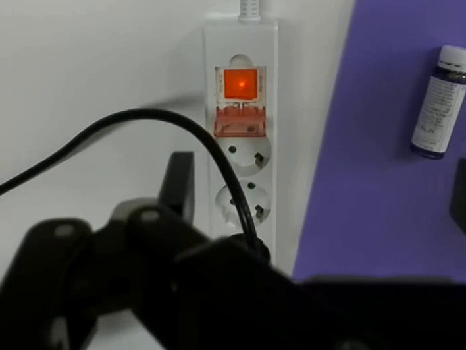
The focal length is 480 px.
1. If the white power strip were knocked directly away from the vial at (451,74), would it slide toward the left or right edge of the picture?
Left
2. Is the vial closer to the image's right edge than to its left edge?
Yes
